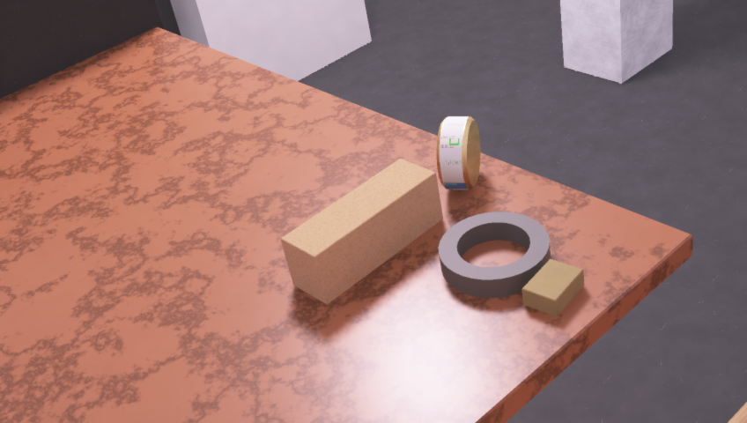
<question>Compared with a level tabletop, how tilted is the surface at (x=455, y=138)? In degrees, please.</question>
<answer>about 35 deg</answer>
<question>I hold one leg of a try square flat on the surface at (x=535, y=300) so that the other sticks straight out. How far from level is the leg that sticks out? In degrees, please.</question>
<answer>about 0 deg</answer>
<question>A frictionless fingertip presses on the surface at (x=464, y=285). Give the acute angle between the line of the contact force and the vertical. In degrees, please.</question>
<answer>about 90 deg</answer>
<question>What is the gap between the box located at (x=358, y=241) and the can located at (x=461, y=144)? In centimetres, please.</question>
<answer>about 2.4 centimeters</answer>
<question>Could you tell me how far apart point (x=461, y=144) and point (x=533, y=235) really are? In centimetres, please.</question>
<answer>about 14.4 centimeters</answer>
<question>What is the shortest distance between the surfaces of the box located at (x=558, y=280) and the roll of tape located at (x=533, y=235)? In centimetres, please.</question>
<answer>about 0.4 centimeters</answer>
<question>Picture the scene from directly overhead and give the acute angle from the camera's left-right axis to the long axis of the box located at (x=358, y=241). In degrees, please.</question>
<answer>about 44 deg</answer>
